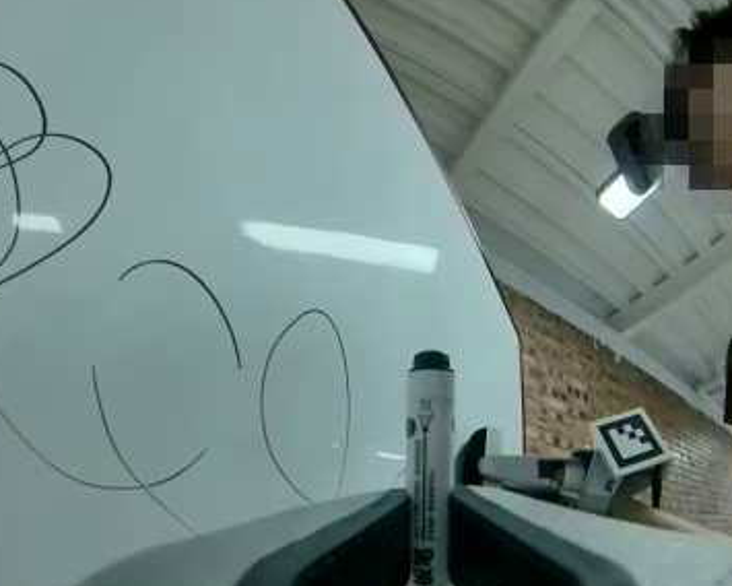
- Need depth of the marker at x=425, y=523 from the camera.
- About 8.2 centimeters.
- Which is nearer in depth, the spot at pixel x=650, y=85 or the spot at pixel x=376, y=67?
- The spot at pixel x=376, y=67.
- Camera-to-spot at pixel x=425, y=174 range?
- About 48.4 centimeters.
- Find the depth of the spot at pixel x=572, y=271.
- About 192.3 centimeters.
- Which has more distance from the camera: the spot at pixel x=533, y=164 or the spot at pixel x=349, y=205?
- The spot at pixel x=533, y=164.
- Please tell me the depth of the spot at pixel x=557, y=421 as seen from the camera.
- About 117.8 centimeters.
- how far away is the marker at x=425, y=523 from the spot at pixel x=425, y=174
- About 48.6 centimeters.
